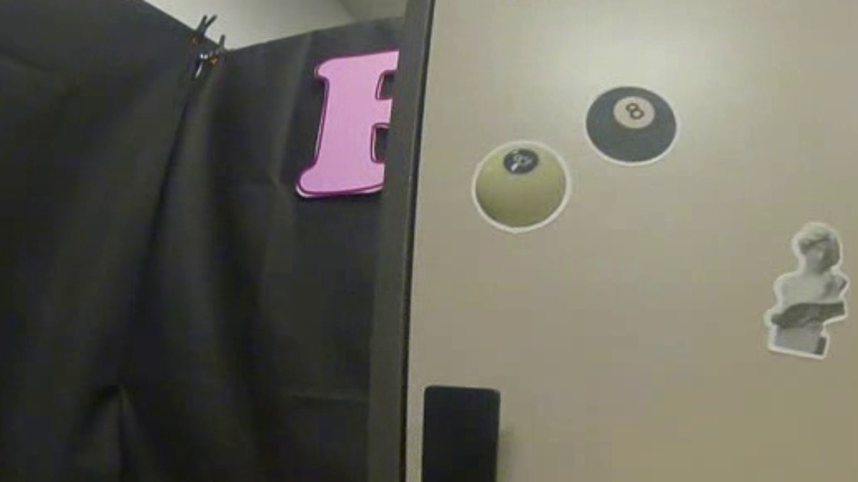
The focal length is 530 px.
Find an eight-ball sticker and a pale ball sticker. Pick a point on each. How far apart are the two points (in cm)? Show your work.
Eight-ball sticker: pixel (631, 125), depth: about 23.8 cm
Pale ball sticker: pixel (521, 185), depth: about 24.9 cm
Gap across the image: about 6.2 cm
Depth gap = 24.9 - 23.8 = 1.1 cm
Total distance = sqrt(gap across the image^2 + depth gap^2) = sqrt(6.2^2 + 1.1^2) = 6.3 cm
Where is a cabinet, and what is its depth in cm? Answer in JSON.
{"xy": [745, 369], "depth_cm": 20.4}
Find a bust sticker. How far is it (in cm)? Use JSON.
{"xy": [808, 291], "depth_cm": 20.0}
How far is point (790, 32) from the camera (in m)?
0.22
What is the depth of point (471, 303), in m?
0.24
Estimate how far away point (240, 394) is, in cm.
80.4
